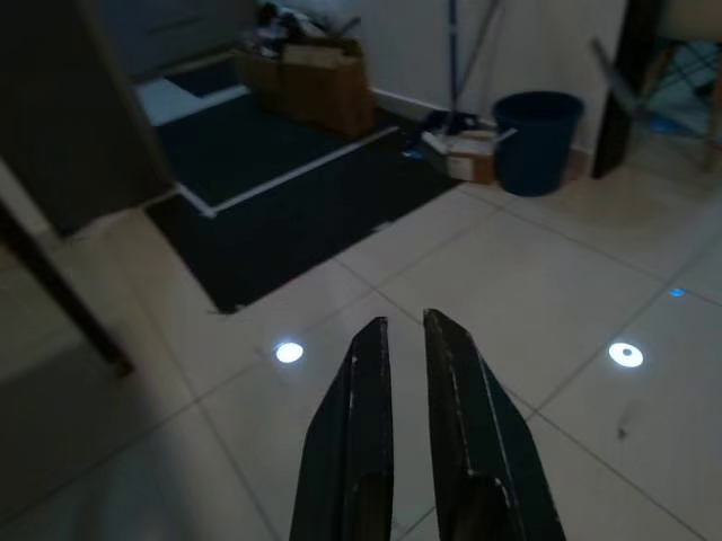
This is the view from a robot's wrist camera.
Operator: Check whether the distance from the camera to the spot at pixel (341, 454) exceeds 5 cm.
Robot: yes
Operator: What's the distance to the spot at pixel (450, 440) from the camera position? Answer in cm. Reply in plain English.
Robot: Relative to the camera, the spot at pixel (450, 440) sits at a depth of 7.4 cm.
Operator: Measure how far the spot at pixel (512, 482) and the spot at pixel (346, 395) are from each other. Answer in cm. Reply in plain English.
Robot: The spot at pixel (512, 482) and the spot at pixel (346, 395) sit about 2.9 cm from each other.
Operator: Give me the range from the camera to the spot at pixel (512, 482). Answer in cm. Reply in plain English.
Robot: The spot at pixel (512, 482) has a depth from the camera of 6.7 cm.
